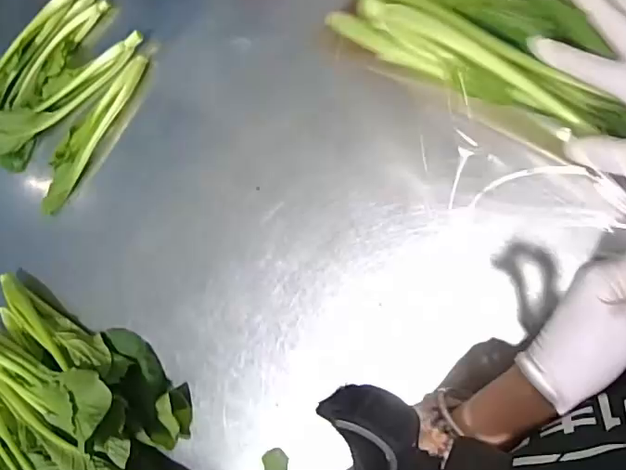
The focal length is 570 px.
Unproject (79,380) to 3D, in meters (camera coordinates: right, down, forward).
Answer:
(-0.233, 0.149, 0.521)

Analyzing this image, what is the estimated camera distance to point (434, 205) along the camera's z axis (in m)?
0.409

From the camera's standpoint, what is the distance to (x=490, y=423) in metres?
0.301

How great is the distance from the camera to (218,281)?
0.504m

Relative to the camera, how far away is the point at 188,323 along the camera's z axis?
0.520 metres

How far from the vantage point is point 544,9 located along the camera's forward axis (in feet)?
0.980

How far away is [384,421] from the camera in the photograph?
23.0cm

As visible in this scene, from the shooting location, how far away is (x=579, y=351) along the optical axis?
27.8 cm

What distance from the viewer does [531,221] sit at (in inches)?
14.88

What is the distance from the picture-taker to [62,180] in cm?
59.5

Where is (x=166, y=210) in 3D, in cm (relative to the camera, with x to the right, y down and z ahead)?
(-14.1, -2.0, 53.4)
